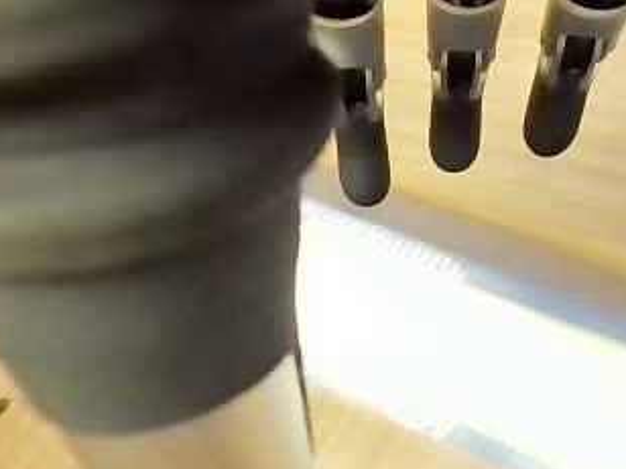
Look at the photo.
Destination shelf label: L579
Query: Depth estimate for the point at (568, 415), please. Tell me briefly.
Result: Maybe 0.308 m.
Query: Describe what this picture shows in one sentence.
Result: Three dark-tipped robotic fingers and a large, blurry dark grey and pale part are seen close up above a light wooden surface with a bright, shiny, whitish strip lying across it.
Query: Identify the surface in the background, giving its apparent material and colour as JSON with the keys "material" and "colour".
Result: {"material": "wood", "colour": "light tan"}
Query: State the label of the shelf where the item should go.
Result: L579
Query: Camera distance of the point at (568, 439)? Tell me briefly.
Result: Depth: 0.300 m.
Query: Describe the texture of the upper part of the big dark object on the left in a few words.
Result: Ridged, with rounded horizontal folds
